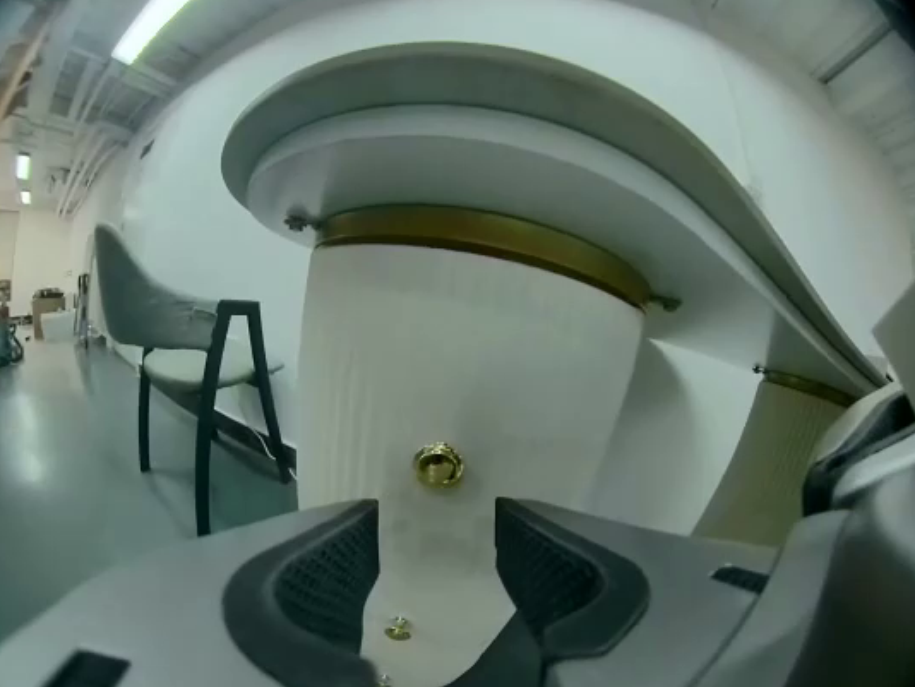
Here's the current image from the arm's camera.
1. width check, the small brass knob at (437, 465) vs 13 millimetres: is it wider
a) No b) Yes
b) Yes
